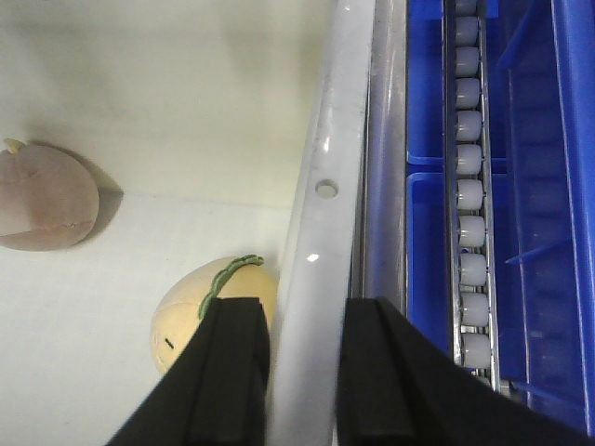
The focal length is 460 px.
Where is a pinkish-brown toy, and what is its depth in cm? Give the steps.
Position in the image: (42, 199)
Opposite edges: (50, 146), (50, 250)
Size in pixels = 250 - 146 = 104 px
Physical size ≈ 7.7 cm
Depth = focal length * physical size / size in pixels = 460 * 7.7 / 104 = 34.1 cm
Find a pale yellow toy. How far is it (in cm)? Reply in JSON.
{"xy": [196, 308], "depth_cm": 26.2}
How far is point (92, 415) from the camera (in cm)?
31.0
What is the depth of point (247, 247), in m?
0.364
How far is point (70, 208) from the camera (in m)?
0.340
